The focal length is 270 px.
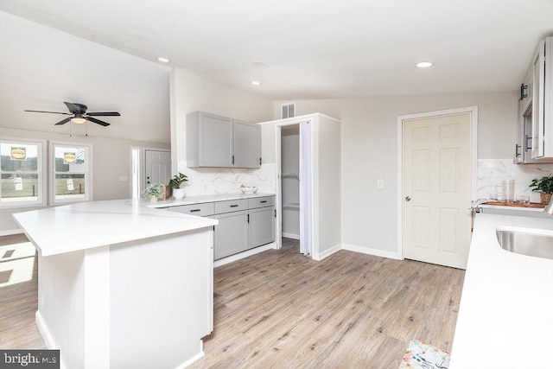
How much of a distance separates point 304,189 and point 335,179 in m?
0.56

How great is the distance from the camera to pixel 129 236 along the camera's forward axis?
56.2 inches

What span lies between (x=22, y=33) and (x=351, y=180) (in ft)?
14.9

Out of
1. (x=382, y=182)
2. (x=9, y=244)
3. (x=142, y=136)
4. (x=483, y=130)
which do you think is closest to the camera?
(x=483, y=130)

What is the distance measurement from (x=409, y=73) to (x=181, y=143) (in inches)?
114

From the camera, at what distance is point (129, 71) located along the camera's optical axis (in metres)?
4.03

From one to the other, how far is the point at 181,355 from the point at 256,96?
4002 millimetres

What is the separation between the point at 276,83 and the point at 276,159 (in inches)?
46.2

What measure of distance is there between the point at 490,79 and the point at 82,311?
157 inches

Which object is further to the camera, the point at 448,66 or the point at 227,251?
the point at 227,251

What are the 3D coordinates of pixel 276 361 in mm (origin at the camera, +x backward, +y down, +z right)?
(-1815, 1189, -3)

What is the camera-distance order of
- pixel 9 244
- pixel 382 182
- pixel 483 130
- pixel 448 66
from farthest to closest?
pixel 9 244, pixel 382 182, pixel 483 130, pixel 448 66

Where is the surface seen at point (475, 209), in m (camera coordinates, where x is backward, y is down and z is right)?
(-3.16, 0.29, 2.32)

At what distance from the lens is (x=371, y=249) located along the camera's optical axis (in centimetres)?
416

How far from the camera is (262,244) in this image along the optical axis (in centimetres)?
421

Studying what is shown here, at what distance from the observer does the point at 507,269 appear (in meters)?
1.02

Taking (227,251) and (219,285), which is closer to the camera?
(219,285)

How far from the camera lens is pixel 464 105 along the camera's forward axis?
3424 millimetres

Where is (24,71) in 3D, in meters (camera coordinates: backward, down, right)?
(-3.74, -1.57, -3.49)

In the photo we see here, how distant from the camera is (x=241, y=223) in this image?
386 cm

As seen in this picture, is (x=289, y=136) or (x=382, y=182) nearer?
(x=382, y=182)

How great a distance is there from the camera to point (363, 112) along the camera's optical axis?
4.20 meters

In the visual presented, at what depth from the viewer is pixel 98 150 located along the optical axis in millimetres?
6719
